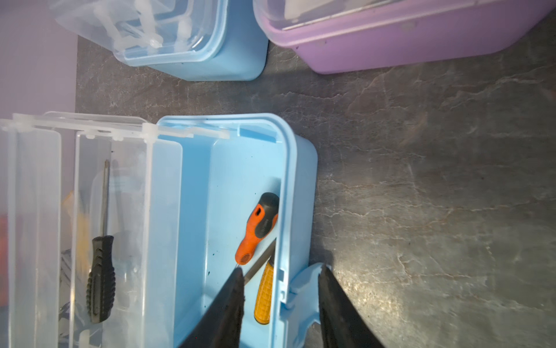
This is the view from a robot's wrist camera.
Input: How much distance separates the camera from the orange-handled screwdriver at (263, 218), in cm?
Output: 17.3 cm
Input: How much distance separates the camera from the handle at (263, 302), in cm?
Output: 18.8 cm
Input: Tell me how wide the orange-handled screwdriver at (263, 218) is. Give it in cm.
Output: 2.1 cm
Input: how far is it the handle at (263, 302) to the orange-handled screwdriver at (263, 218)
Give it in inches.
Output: 3.2 in
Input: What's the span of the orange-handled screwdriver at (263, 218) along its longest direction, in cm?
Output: 7.9 cm
